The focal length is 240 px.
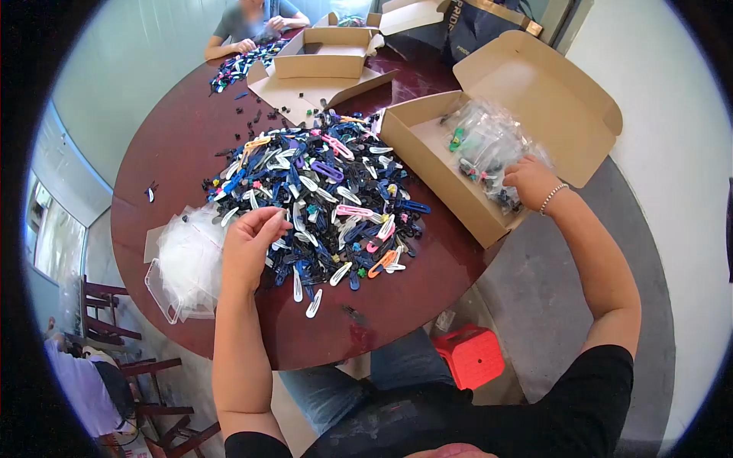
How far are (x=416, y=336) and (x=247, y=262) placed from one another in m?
0.475

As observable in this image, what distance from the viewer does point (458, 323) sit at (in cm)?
130.5

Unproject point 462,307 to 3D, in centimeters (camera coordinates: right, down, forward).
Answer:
(45.4, 46.7, 130.7)

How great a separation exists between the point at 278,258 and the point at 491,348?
100.9cm

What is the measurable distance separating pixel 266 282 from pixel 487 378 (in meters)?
1.011

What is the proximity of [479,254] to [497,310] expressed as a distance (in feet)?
2.938

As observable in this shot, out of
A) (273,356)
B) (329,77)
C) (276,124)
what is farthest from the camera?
(329,77)

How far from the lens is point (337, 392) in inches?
17.75

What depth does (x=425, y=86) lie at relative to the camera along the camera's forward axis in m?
0.920

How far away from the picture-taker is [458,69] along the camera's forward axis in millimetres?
494

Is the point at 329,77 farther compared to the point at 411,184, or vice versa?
the point at 329,77

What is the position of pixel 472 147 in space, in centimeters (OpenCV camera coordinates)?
(18.6, -17.7, 46.5)

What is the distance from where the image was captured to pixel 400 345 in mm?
557

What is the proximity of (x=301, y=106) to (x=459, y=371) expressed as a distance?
3.630ft

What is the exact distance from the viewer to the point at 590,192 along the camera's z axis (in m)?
0.397

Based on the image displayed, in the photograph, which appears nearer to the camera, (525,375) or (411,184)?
(411,184)

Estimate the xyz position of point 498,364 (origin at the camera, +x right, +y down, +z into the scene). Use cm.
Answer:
(52.1, 63.3, 87.6)

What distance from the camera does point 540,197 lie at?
0.992 feet

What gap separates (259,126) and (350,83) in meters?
0.291

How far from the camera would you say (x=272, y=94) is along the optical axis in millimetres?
529

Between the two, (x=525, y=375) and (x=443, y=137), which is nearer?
(x=443, y=137)

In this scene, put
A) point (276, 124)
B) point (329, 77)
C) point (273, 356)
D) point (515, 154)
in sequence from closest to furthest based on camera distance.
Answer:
point (273, 356) < point (515, 154) < point (276, 124) < point (329, 77)

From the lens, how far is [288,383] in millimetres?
483
